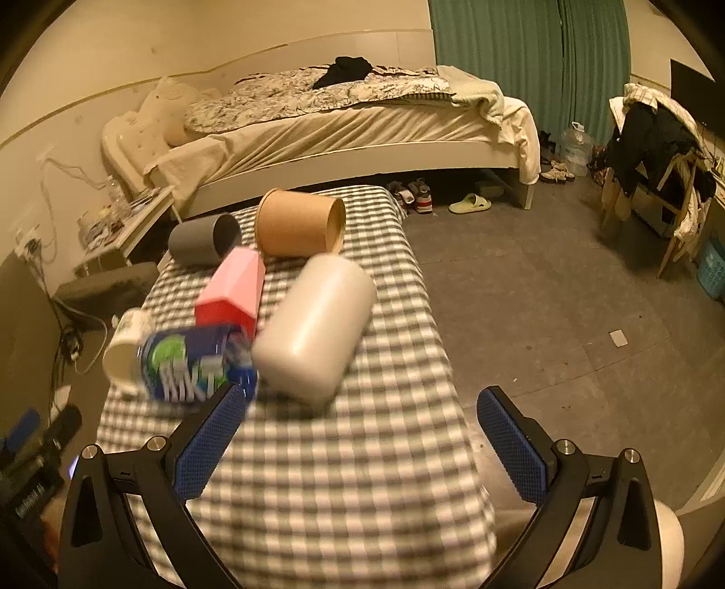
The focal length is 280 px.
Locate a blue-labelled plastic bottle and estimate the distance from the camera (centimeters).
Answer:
(195, 363), 17.6 centimeters

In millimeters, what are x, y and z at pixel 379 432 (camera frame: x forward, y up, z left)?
(191, -94, -13)

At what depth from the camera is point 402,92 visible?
898 mm

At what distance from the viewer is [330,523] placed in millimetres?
146

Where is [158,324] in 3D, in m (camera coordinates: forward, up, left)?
(0.297, -0.026, 0.269)

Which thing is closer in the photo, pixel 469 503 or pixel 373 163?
pixel 469 503

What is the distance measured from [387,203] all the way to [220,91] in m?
2.66

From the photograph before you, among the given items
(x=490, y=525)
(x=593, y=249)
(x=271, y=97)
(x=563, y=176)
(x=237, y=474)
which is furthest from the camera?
(x=563, y=176)

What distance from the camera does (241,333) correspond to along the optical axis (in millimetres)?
219

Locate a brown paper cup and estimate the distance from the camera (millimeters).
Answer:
(299, 222), 288 millimeters

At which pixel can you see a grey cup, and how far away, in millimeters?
(204, 238), 315 millimeters

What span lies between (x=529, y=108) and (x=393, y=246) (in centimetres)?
316.8

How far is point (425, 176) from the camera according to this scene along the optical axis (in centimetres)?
143.5

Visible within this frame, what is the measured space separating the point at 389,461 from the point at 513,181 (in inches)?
64.47

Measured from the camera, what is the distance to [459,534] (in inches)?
5.07

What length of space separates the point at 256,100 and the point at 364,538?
1.83 meters

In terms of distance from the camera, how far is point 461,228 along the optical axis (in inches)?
47.86

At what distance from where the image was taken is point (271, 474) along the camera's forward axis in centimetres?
17.4

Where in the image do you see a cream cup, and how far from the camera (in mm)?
(313, 326), 186 mm

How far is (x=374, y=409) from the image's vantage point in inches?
8.02

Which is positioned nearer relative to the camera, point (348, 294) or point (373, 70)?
point (348, 294)
